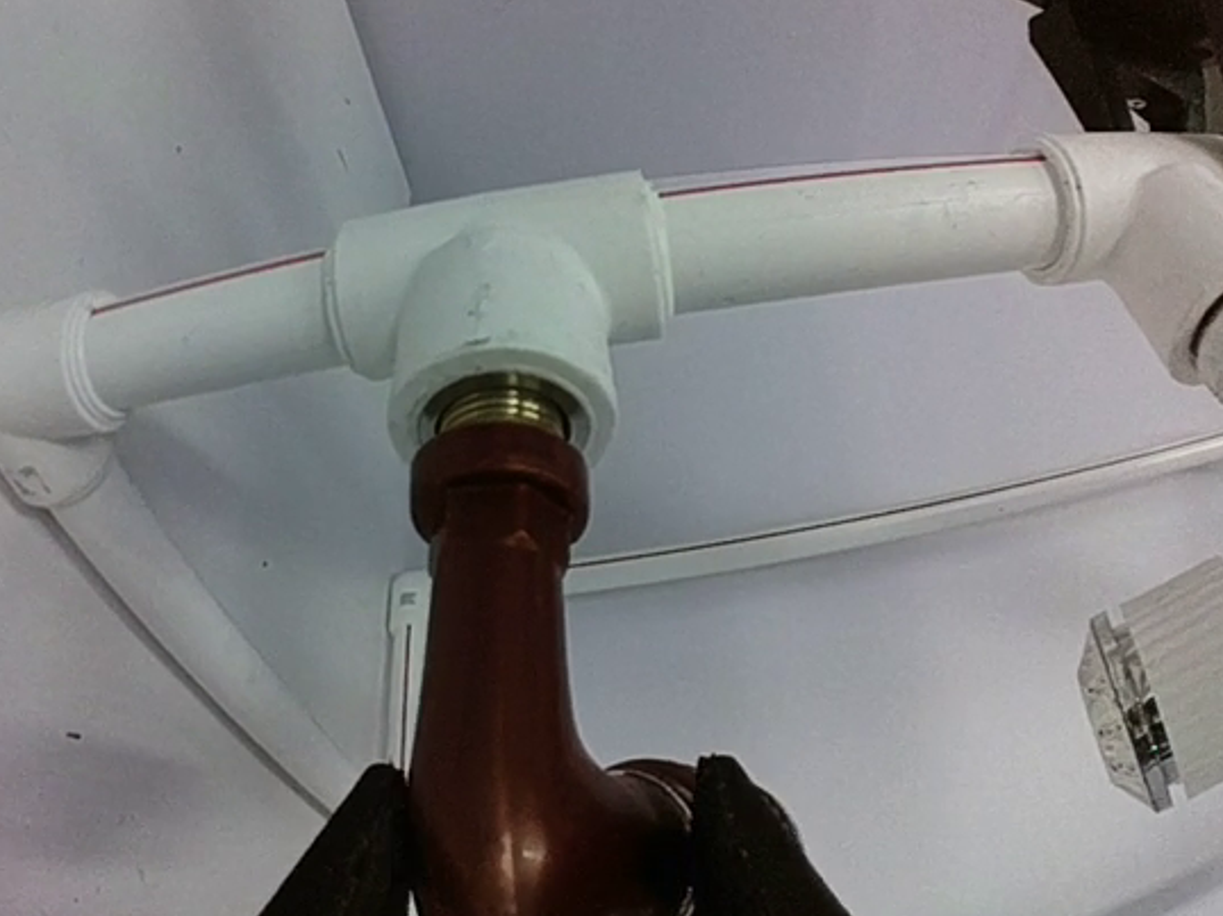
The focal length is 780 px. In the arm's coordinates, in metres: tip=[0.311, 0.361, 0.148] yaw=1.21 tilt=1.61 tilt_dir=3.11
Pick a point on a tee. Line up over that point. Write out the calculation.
Tee: at (501, 317)
Going straight down, the gripper lands at: (569, 788)
Error right in the picture ≈ -0.061 m
Error up in the picture ≈ 0.036 m
Picture right, in the arm's axes = (cos(yaw), sin(yaw)) = (cos(1.21), sin(1.21)) = (0.353, 0.936)
Picture up, in the arm's axes = (-sin(yaw), cos(yaw)) = (-0.936, 0.353)
Move = error right · picture right + error up · picture up = -0.061 · (0.353, 0.936) + 0.036 · (-0.936, 0.353) = (-0.055, -0.044) m
New position = tip + move = (0.311, 0.361) + (-0.055, -0.044) = (0.256, 0.317) m
Distance to move = √((-0.055)² + (-0.044)²) = 0.070 m
Lined up before the move (within 0.02 m)? 0.070 ≥ 0.02, so no
